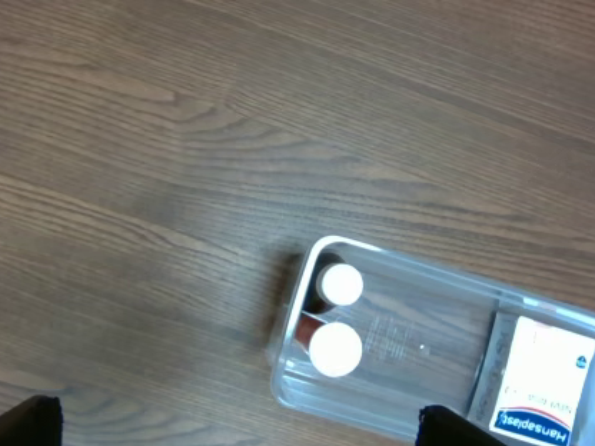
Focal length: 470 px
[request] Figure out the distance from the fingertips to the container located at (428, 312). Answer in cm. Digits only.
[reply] 40.1
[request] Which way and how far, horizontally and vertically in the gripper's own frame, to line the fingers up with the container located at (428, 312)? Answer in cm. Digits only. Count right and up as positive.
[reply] (18.4, -17.2)
